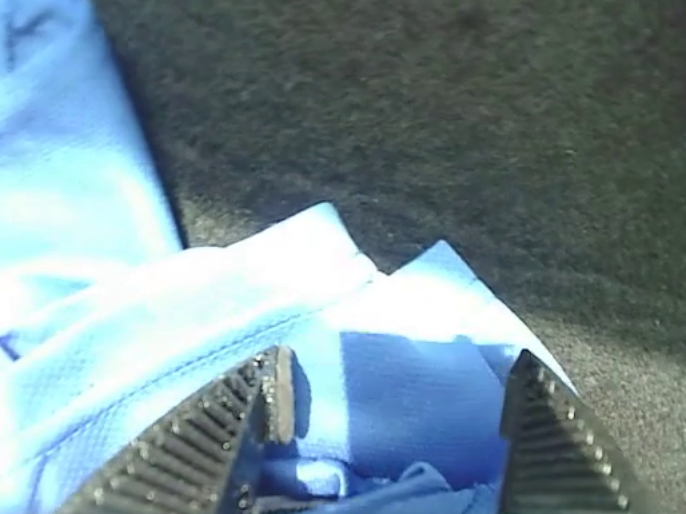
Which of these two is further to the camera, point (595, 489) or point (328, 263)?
point (328, 263)

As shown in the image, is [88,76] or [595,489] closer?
[595,489]

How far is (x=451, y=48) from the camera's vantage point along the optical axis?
133 mm

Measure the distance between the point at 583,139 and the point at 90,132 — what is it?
0.108 meters

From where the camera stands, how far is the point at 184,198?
0.145m

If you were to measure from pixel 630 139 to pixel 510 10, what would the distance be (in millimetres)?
40

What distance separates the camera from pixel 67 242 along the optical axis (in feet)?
0.429

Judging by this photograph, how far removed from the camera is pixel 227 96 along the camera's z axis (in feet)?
0.449

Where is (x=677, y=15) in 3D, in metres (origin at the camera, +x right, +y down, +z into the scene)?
(0.070, -0.051, 0.131)

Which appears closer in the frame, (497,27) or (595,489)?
(595,489)

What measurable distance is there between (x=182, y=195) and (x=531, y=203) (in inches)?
3.27

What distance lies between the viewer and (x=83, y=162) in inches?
4.99

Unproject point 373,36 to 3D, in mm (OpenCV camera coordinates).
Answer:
(6, -48, 133)

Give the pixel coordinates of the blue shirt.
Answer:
[91,297]

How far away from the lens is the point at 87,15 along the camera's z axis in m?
0.127

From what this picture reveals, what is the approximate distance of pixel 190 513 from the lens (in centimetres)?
8.5

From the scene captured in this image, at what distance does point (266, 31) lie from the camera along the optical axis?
132 millimetres
